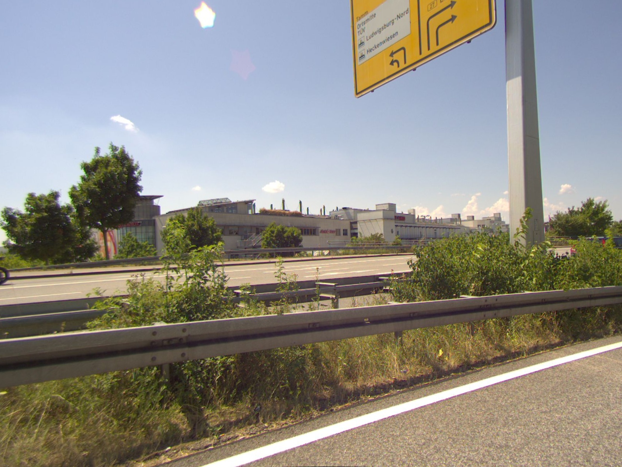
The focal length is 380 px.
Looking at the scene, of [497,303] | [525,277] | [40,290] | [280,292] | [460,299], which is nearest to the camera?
[280,292]

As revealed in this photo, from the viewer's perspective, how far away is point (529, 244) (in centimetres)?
670

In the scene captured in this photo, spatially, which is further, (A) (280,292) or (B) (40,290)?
(B) (40,290)

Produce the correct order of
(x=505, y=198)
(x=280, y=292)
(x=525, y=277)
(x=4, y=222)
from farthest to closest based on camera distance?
(x=4, y=222) → (x=505, y=198) → (x=525, y=277) → (x=280, y=292)

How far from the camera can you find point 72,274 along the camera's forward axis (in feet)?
53.8

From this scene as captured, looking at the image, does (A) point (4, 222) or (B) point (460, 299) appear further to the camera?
(A) point (4, 222)

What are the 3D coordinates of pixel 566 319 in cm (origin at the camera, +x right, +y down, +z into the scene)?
(404, 130, 585)

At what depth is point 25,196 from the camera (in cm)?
3037

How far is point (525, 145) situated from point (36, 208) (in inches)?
1324

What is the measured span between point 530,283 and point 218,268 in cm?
504

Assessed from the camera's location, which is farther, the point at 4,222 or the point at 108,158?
the point at 4,222

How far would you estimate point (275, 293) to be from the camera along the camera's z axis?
4845mm

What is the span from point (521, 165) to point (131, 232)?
77556 mm

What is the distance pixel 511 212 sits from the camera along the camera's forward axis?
725cm

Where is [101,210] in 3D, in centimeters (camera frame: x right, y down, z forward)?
(-1349, -139, 2546)

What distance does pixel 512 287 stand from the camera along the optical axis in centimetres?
624

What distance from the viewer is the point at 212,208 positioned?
8044cm

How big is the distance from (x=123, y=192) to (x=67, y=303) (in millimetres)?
19292

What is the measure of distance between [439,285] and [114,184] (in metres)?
24.4

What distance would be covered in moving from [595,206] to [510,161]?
58865 mm

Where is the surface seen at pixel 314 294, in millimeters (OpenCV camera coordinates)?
(54, 765, 4972)

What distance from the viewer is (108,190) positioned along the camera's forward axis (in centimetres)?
2542

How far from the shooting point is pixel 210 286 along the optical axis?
4.14m
